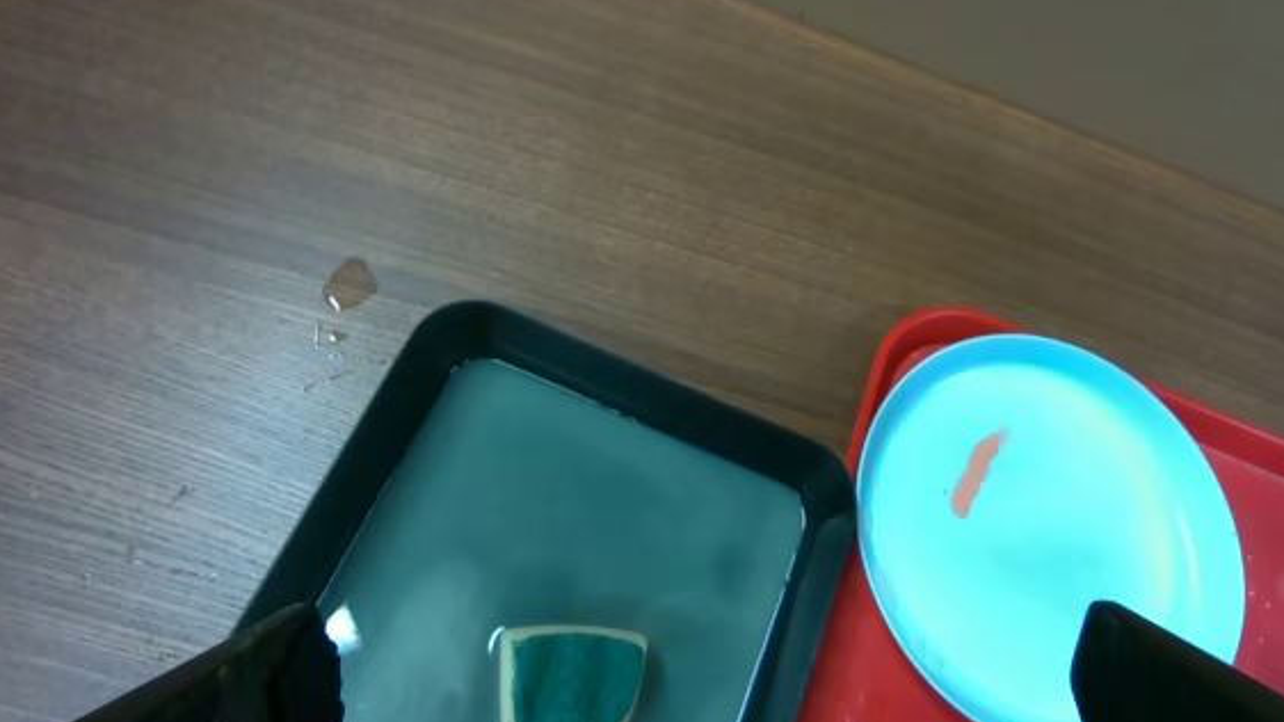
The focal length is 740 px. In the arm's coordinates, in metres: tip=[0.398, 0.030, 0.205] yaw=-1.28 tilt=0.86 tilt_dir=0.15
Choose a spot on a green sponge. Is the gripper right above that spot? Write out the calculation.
Green sponge: at (572, 666)
Where the gripper would land: (612, 674)
Gap right in the image ≈ -0.014 m
Gap up in the image ≈ 0.002 m
Image right, in the arm's axes = (cos(yaw), sin(yaw)) = (cos(-1.28), sin(-1.28)) = (0.287, -0.958)
Image up, in the arm's axes = (-sin(yaw), cos(yaw)) = (0.958, 0.287)
Move = gap right × image right + gap up × image up = -0.014 × (0.287, -0.958) + 0.002 × (0.958, 0.287) = (-0.002, 0.014) m
Goal = tip + move = (0.398, 0.030) + (-0.002, 0.014) = (0.396, 0.044) m
Distance to move = √((-0.002)² + 0.014²) = 0.014 m
Lined up (within 0.02 m)? 0.014 < 0.02, so yes
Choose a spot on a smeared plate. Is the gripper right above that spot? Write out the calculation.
Smeared plate: at (1095, 522)
Where the gripper would land: (612, 674)
Gap right in the image ≈ 0.224 m
Gap up in the image ≈ 0.070 m
Image right, in the arm's axes = (cos(yaw), sin(yaw)) = (cos(-1.28), sin(-1.28)) = (0.287, -0.958)
Image up, in the arm's axes = (-sin(yaw), cos(yaw)) = (0.958, 0.287)
Move = gap right × image right + gap up × image up = 0.224 × (0.287, -0.958) + 0.070 × (0.958, 0.287) = (0.131, -0.195) m
Goal = tip + move = (0.398, 0.030) + (0.131, -0.195) = (0.529, -0.165) m
Distance to move = √(0.131² + (-0.195)²) = 0.235 m
Lined up (within 0.02 m)? 0.235 ≥ 0.02, so no
